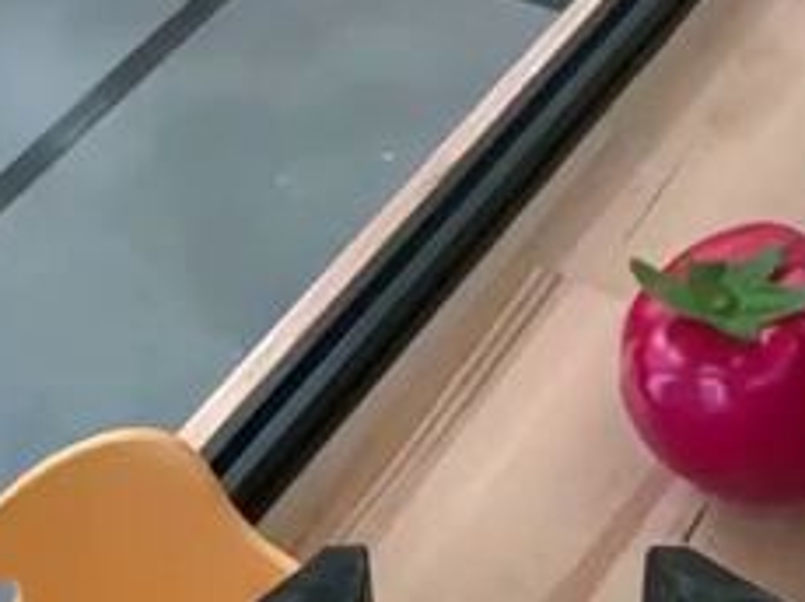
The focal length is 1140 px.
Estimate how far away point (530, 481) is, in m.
0.324
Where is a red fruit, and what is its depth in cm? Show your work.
Pixel: (754, 341)
Edge pixels: (759, 225), (759, 502)
Apparent span = 502 - 225 = 277 px
Physical span ≈ 6.9 cm
Depth = focal length × physical span / apparent span = 1140 × 6.9 / 277 = 28.4 cm
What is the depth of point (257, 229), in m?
1.681
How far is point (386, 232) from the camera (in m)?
0.369
